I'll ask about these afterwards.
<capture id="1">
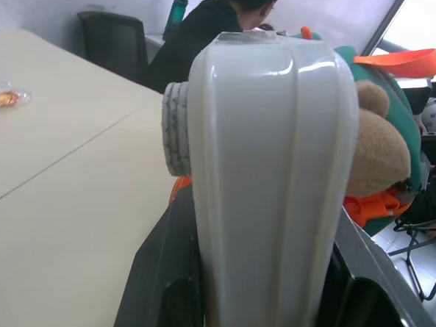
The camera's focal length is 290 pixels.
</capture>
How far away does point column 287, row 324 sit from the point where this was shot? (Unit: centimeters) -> 6.2 centimetres
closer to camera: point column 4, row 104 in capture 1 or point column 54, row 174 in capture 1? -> point column 54, row 174 in capture 1
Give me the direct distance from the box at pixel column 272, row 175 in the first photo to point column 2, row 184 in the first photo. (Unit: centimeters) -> 35.1 centimetres
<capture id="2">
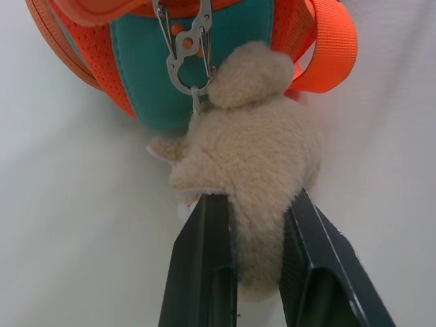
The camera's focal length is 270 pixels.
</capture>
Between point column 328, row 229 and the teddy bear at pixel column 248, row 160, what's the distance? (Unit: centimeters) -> 2.6 centimetres
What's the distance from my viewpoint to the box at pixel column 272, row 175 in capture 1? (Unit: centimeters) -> 5.9 centimetres
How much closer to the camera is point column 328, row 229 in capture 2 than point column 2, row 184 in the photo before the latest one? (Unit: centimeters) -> 24.4 centimetres
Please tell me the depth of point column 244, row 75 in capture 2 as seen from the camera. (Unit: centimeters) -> 8.0 centimetres
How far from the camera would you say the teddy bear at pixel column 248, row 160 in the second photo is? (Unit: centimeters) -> 7.3 centimetres
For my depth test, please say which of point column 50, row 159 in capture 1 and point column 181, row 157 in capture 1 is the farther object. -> point column 50, row 159 in capture 1
